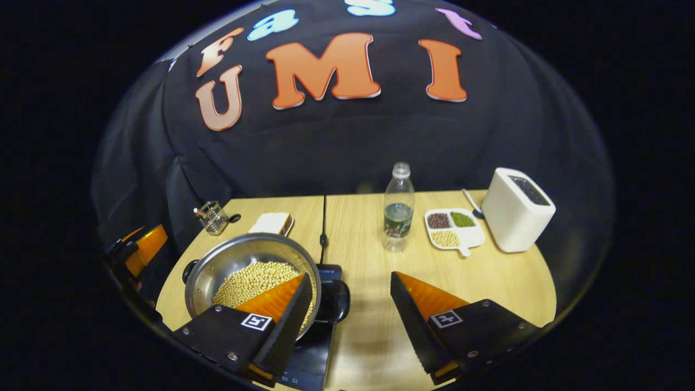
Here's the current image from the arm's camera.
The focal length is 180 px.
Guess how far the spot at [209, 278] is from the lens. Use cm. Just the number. 24.8
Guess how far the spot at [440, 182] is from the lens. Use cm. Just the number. 65.8
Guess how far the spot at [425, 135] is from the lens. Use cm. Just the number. 54.8
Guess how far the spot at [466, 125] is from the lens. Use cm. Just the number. 50.5
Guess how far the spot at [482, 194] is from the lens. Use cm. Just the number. 60.9
